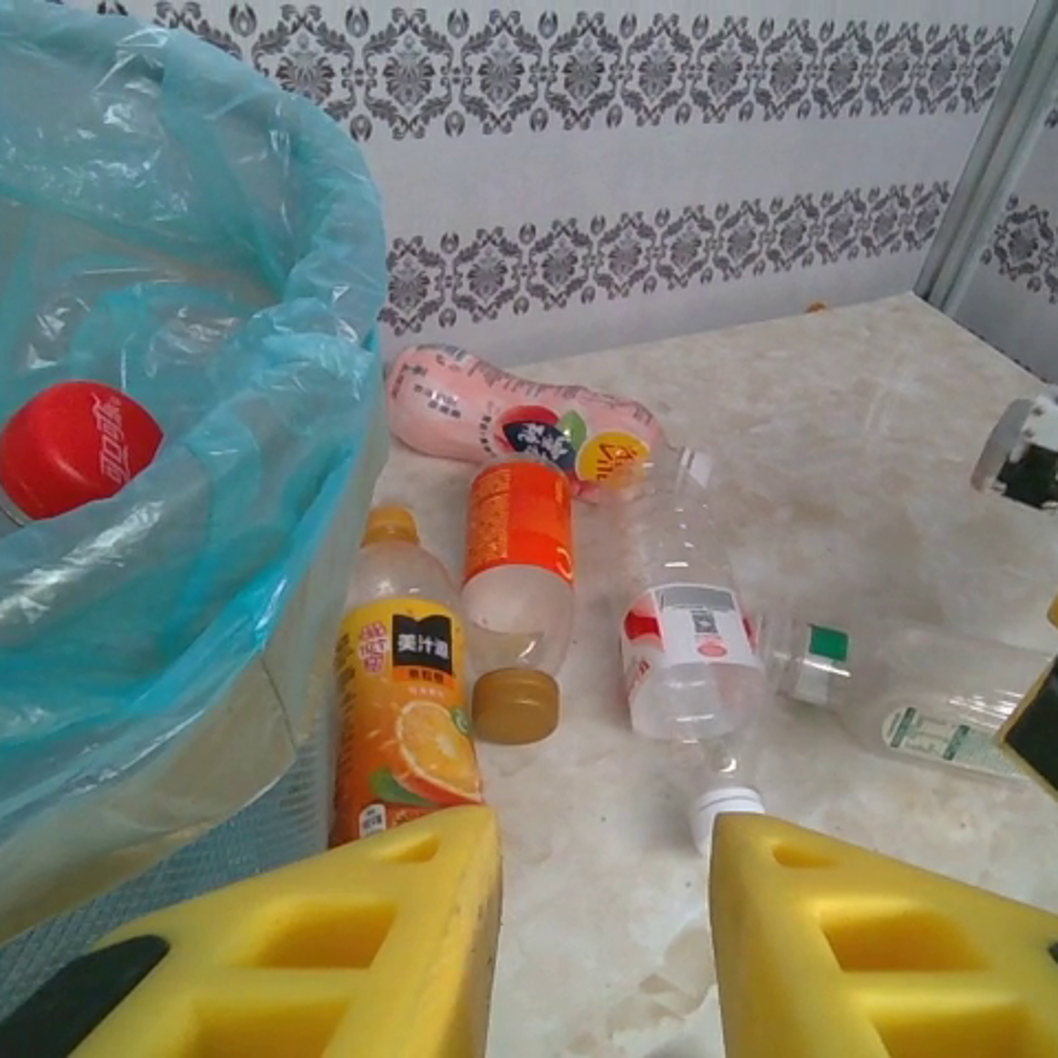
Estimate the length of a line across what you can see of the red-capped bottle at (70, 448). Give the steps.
Actual size ≈ 3.3 cm
Edges: (3, 507), (129, 397)
Size in pixels = √((129 - 3)² + (507 - 397)²) = 167 px
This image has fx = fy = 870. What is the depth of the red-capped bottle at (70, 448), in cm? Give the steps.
Depth = focal length · actual size / size in pixels = 870 · 3.3 / 167 = 17.2 cm
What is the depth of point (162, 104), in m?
0.220
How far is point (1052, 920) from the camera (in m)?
0.068
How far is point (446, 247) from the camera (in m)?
0.581
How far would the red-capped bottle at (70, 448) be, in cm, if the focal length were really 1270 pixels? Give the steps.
Depth = focal length · actual size / size in pixels = 1270 · 3.3 / 167 = 25.1 cm
